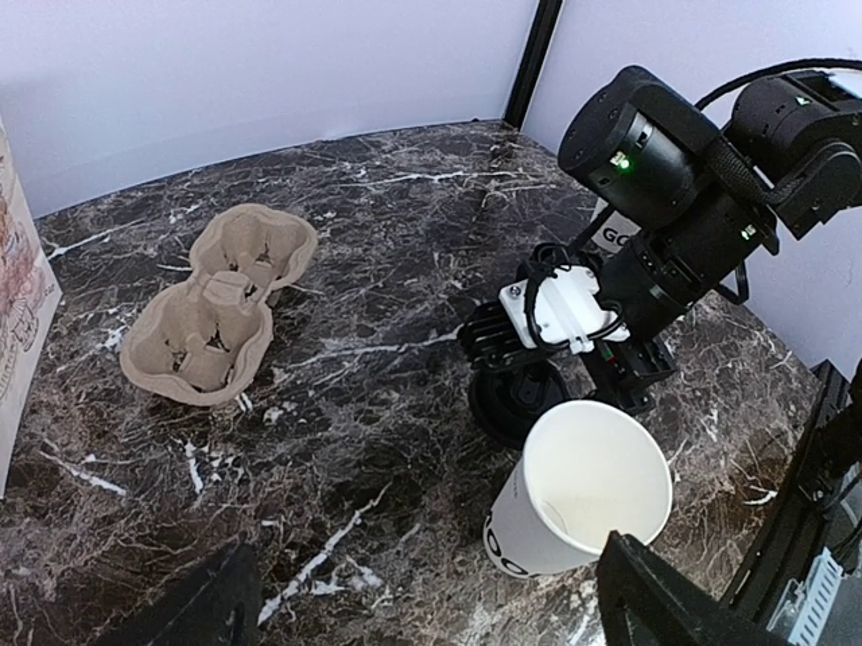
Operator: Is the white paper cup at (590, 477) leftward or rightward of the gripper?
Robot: right
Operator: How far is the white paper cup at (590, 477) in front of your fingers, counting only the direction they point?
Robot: ~13.3 centimetres
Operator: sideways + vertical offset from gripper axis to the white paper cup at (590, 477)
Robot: 9.9 centimetres right; 9.9 centimetres down
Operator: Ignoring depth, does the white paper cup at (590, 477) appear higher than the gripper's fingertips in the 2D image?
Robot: yes
